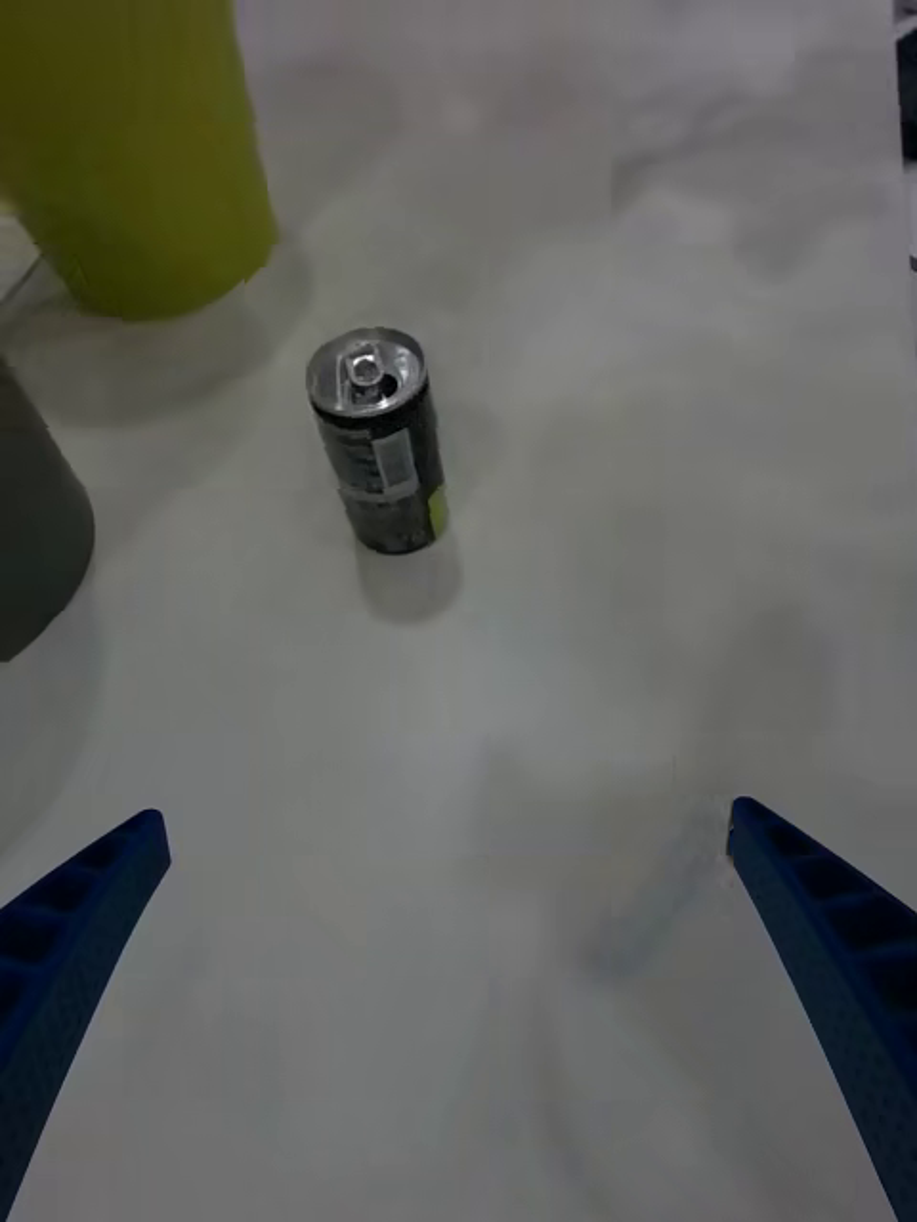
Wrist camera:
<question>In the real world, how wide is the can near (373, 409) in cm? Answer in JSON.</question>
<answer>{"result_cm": 4.9}</answer>
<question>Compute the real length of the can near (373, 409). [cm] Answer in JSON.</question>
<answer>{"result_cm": 11.0}</answer>
